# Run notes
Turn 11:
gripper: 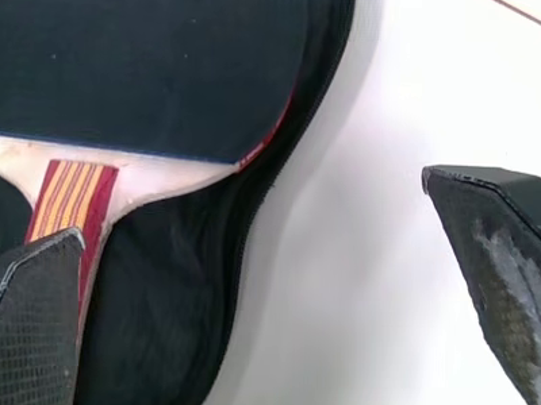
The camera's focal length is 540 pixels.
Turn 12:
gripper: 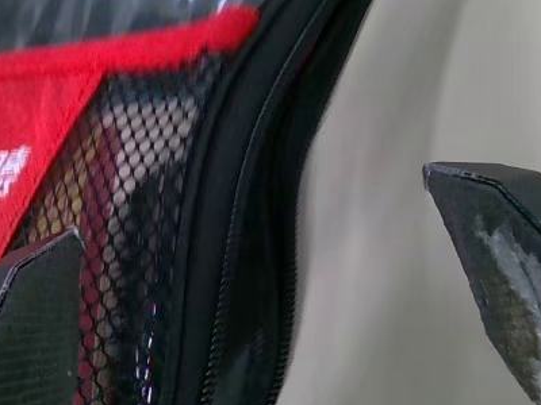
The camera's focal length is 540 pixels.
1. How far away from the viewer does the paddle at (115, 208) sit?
122 millimetres.
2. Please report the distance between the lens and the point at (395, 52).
147 millimetres.
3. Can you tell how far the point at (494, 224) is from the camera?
83 millimetres.
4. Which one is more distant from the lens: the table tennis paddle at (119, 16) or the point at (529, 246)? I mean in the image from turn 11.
The table tennis paddle at (119, 16).
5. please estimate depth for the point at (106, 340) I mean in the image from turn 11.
168 millimetres.
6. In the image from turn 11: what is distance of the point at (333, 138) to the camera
207 millimetres.
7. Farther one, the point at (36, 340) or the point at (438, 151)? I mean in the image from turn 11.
The point at (438, 151).
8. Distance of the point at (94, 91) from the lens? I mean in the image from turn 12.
131 millimetres.
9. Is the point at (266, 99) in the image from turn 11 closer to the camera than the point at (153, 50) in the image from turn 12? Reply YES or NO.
NO.
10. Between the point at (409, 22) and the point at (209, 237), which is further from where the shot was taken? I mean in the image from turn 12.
The point at (409, 22).
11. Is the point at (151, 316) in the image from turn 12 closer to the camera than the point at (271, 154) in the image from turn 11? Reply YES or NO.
YES.
